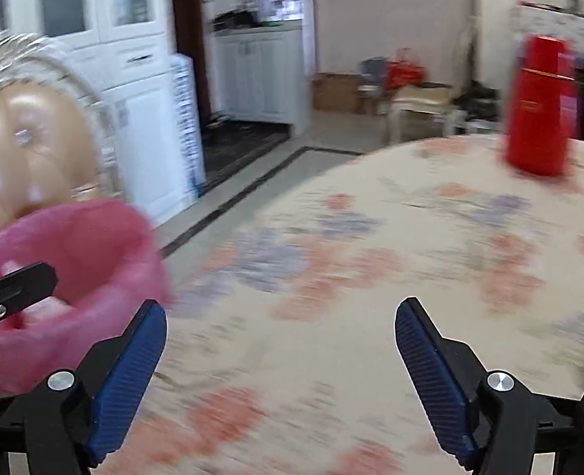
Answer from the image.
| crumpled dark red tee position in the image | Not found. |
| the red thermos z distance from camera (millimetres) | 494 |
